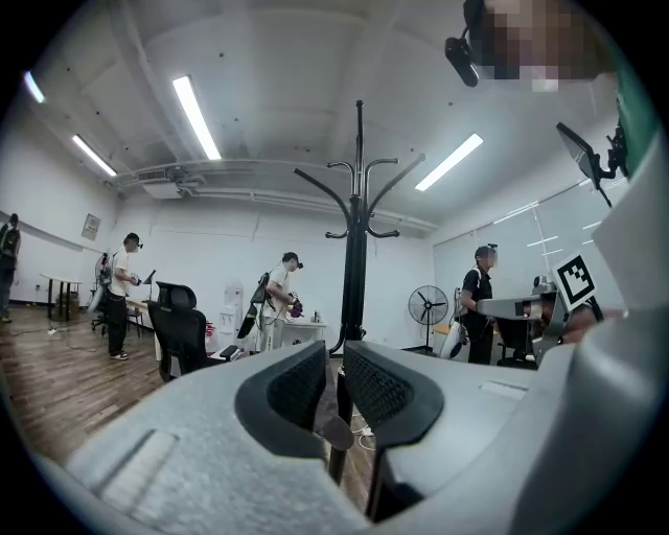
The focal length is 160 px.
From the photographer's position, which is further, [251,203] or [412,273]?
[412,273]

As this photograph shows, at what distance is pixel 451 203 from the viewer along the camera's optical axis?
2908 millimetres

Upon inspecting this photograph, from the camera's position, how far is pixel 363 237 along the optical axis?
0.413 metres

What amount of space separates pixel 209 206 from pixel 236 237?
102.7 centimetres

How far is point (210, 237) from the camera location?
8.585ft

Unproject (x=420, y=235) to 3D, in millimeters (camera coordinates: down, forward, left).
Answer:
(-738, 3696, -2212)

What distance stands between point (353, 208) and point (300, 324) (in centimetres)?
215.0

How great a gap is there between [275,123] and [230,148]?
1.034 metres

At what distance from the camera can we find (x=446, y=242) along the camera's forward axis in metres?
3.014

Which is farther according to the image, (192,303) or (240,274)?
(240,274)

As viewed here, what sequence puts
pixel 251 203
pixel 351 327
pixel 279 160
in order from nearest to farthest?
pixel 351 327 → pixel 279 160 → pixel 251 203

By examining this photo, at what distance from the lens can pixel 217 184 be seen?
2460mm

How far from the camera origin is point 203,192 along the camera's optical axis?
233.2cm

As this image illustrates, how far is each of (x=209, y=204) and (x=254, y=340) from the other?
2.917 metres

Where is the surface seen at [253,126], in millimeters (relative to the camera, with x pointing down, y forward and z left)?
(-2357, 2004, 1377)

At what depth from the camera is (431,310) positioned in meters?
2.888

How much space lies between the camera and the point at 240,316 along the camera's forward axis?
2482mm
